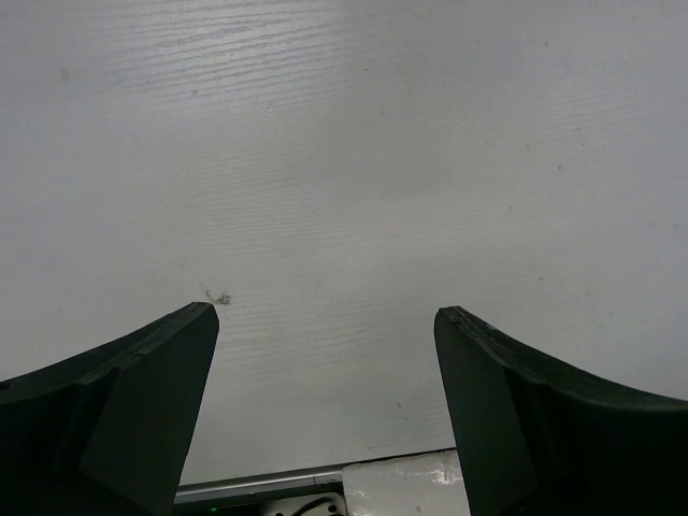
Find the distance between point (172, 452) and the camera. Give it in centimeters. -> 11.1 cm
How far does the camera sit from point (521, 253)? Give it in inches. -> 11.0 in
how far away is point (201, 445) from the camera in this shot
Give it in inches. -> 11.9 in
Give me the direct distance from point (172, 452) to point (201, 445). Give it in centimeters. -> 21.4 cm
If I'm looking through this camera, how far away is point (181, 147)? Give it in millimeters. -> 255 mm
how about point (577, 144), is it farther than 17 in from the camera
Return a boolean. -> False
